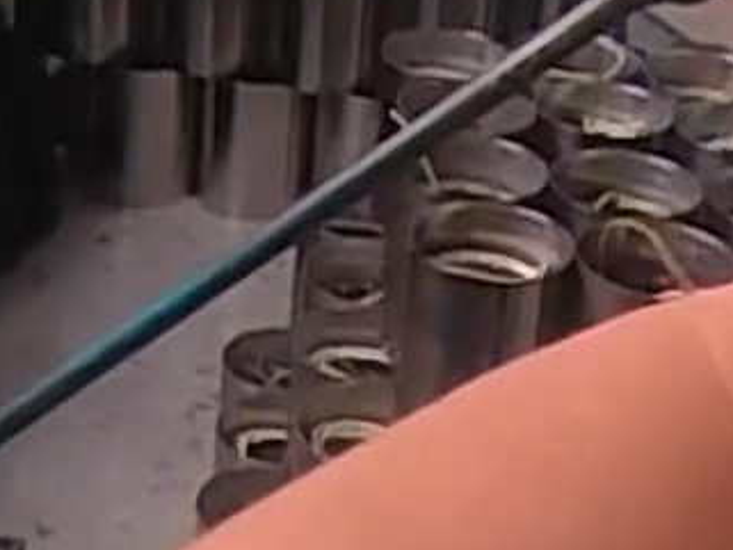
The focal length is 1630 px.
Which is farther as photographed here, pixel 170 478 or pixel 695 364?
pixel 170 478

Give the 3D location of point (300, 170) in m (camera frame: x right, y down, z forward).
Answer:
(-0.074, -0.118, 1.825)

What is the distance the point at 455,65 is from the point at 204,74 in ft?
1.931

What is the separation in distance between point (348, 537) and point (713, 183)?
2.346ft

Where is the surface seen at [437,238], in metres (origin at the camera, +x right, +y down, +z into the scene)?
(0.042, -0.022, 0.976)

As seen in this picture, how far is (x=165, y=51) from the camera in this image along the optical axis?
1754 millimetres

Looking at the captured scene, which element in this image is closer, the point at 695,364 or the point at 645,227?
the point at 695,364

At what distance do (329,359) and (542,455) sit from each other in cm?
71.9

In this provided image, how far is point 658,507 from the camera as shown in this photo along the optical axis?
1.214ft

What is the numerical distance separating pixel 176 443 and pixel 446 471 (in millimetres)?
1094

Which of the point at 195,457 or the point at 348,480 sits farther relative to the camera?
the point at 195,457

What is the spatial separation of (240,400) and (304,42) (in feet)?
1.917

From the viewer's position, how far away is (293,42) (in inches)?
68.08

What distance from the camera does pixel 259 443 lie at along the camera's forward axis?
125.2 cm

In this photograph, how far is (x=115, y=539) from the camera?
1.323 m

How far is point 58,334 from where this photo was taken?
161.2 centimetres

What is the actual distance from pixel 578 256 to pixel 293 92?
2.818 feet

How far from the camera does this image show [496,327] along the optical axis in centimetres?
93.7

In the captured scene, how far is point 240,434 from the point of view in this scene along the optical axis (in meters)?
1.253

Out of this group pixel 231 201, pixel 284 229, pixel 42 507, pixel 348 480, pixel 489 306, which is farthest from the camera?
pixel 231 201

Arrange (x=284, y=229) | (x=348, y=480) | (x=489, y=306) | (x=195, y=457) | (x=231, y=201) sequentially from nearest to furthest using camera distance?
1. (x=348, y=480)
2. (x=284, y=229)
3. (x=489, y=306)
4. (x=195, y=457)
5. (x=231, y=201)

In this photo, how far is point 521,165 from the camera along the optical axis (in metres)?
1.035

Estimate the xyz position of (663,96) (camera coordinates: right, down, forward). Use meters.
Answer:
(0.207, -0.124, 1.141)
